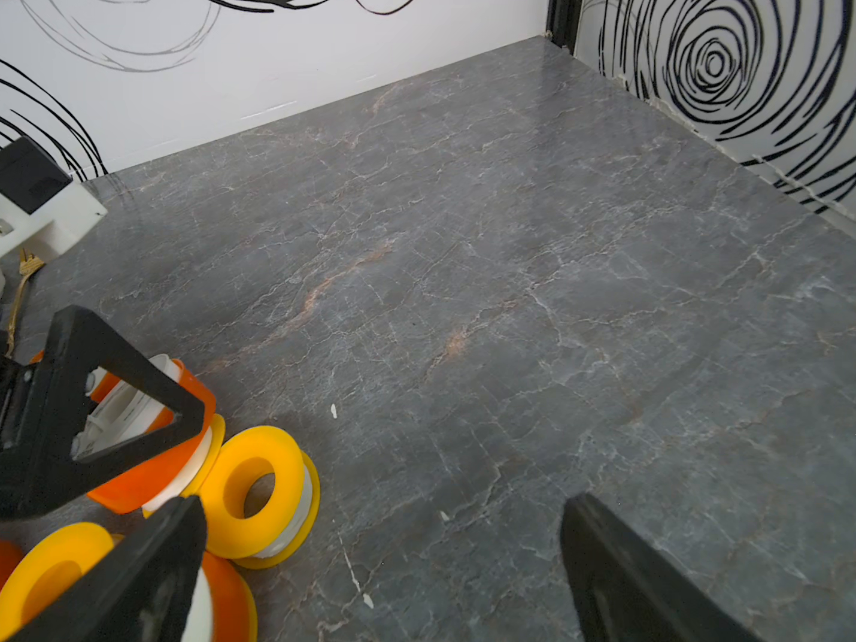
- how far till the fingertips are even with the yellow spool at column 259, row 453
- The yellow spool at column 259, row 453: 8.8 cm.
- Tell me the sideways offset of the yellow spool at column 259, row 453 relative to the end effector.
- I'd say 6.5 cm left.
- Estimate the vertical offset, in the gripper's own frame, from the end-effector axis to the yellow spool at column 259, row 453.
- It's 7.8 cm down.
